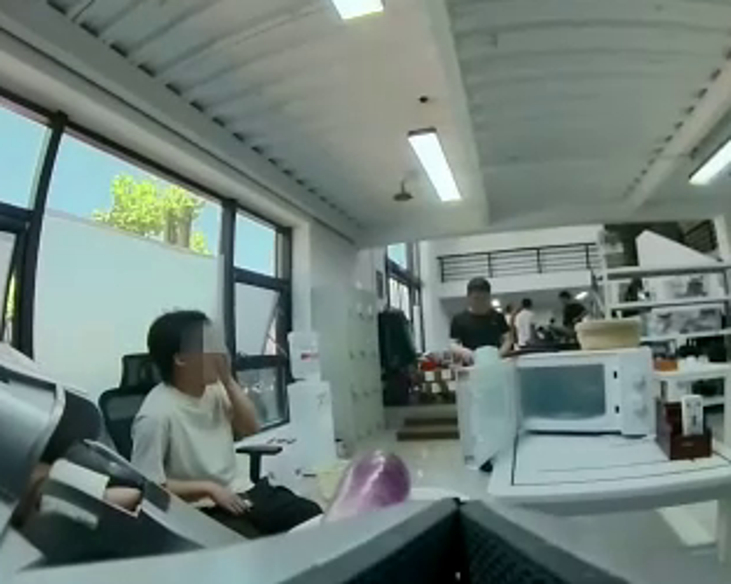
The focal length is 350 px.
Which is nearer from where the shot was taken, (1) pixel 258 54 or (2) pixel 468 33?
(2) pixel 468 33

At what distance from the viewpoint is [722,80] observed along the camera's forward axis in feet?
4.684

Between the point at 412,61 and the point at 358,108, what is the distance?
61.3cm

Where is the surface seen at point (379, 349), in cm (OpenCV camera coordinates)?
(17.8, 78.8, 487.0)

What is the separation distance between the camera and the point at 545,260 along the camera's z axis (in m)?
4.315

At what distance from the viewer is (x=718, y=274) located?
2771 millimetres

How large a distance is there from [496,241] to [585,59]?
9.874ft

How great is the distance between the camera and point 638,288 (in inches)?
130.59

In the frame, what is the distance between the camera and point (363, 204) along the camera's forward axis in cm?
435.2

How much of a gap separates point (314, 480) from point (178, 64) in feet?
9.845

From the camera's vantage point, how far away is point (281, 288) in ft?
13.130

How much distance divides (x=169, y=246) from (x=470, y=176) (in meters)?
2.758

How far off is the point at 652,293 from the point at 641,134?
74.87 inches

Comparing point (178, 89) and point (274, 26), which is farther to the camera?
point (178, 89)

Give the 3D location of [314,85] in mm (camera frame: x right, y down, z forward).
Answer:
(-402, -1407, 2332)

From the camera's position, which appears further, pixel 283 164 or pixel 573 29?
pixel 283 164

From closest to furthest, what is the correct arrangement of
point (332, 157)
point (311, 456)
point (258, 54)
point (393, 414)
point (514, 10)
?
point (514, 10)
point (258, 54)
point (311, 456)
point (332, 157)
point (393, 414)

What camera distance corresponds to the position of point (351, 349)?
12.567 ft

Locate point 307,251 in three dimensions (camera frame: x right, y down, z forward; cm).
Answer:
(-65.3, -45.3, 403.4)

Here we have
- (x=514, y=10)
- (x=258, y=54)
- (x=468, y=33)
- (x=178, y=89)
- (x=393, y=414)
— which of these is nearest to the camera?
(x=514, y=10)

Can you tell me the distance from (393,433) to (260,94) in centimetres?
375.5

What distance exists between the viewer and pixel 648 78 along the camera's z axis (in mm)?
1753

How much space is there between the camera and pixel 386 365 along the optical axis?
490.8 cm
